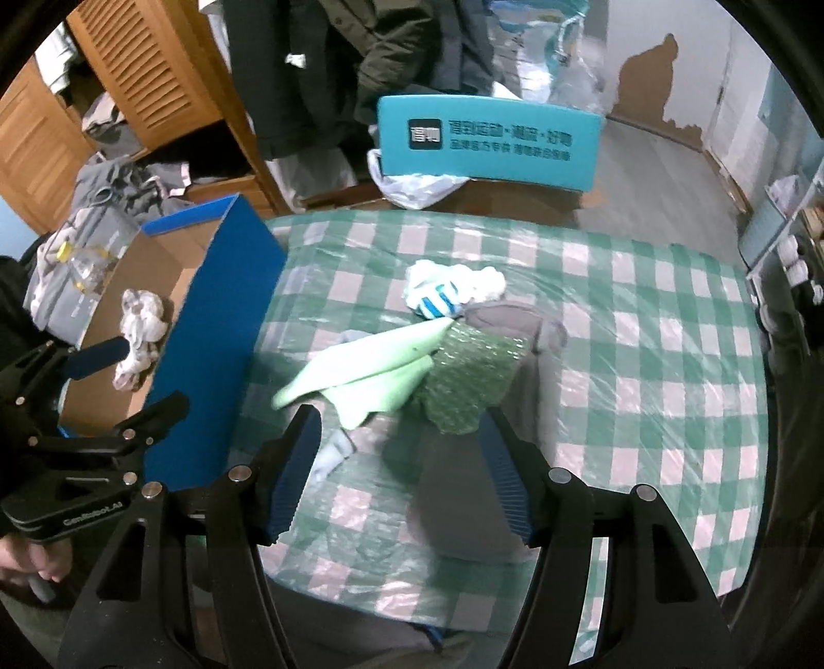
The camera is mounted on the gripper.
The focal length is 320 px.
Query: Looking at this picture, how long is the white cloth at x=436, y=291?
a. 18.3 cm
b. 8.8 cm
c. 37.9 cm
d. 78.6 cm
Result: b.
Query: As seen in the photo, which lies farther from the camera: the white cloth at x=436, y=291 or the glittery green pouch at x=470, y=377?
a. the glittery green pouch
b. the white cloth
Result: b.
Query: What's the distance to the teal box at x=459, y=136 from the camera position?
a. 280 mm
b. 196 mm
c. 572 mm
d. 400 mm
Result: d.
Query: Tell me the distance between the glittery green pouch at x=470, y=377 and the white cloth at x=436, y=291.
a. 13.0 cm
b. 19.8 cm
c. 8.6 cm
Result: c.
